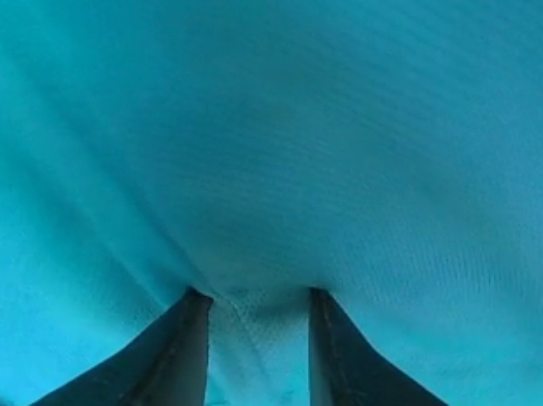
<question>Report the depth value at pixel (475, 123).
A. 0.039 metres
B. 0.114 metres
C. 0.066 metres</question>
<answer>B.</answer>
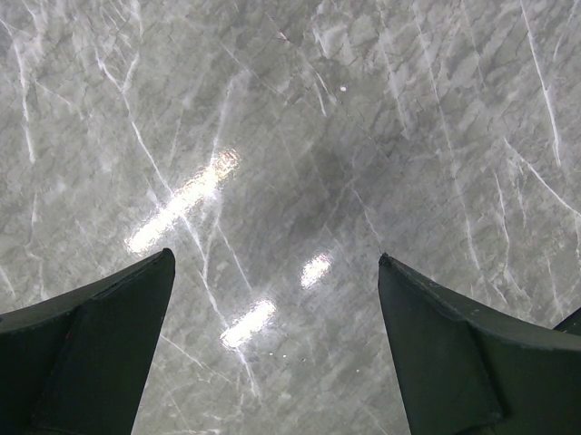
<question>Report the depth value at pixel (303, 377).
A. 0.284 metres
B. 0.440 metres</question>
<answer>A.</answer>
